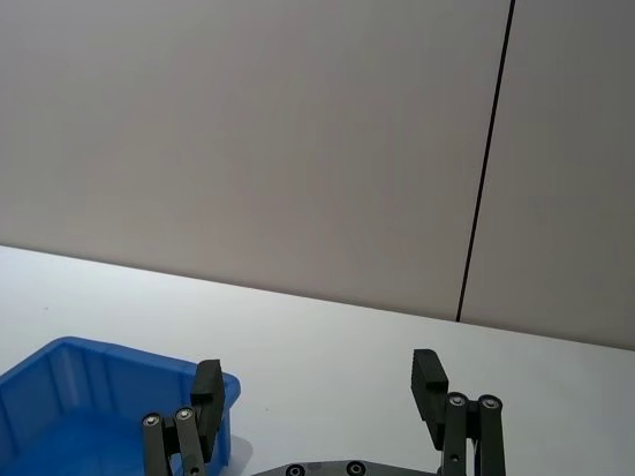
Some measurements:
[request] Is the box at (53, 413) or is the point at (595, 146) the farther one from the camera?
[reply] the point at (595, 146)
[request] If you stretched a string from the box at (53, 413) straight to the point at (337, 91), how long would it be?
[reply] about 42.5 cm
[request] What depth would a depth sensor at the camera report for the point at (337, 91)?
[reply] about 51.6 cm
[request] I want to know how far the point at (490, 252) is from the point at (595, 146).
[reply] about 15.0 cm
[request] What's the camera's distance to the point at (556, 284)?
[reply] about 52.3 cm
